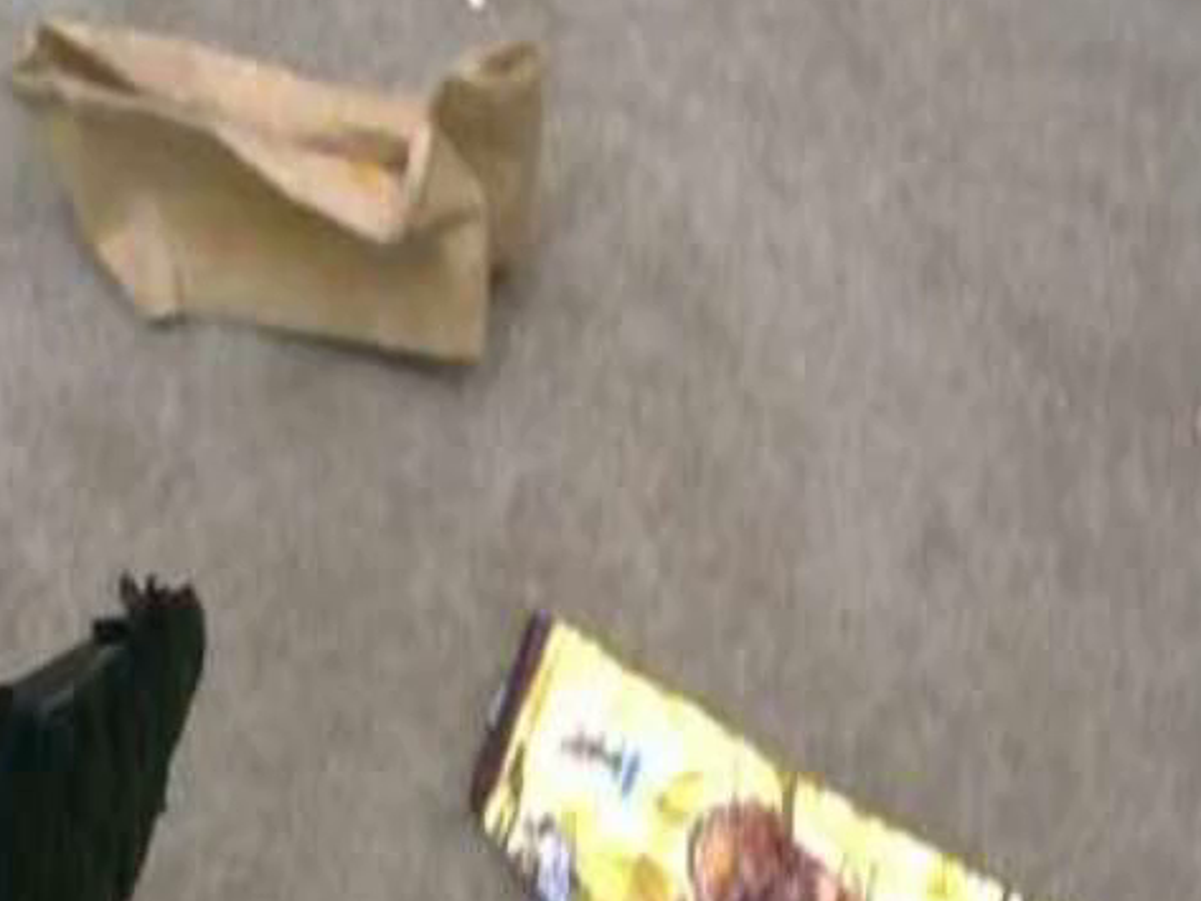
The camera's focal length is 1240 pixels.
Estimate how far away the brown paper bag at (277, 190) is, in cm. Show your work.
Actual size ≈ 16.6 cm
Edge pixels: (64, 180), (533, 204)
Size in the image = √((533 − 64)² + (204 − 180)²) = 470 px
Depth = focal length × actual size / size in the image = 1240 × 16.6 / 470 = 43.8 cm
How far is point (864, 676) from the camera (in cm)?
40.7
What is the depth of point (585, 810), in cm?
35.9
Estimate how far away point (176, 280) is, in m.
0.44
